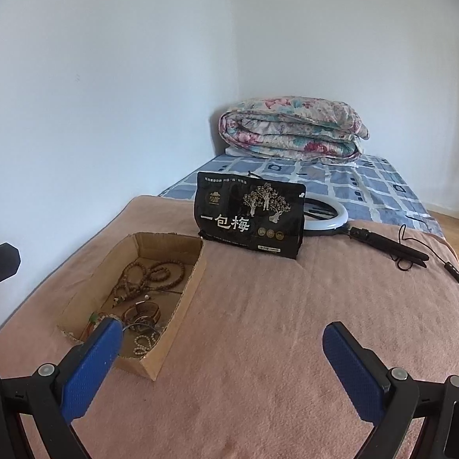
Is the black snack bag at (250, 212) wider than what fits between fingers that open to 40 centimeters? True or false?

False

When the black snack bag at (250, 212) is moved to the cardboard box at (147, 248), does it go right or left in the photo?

Left

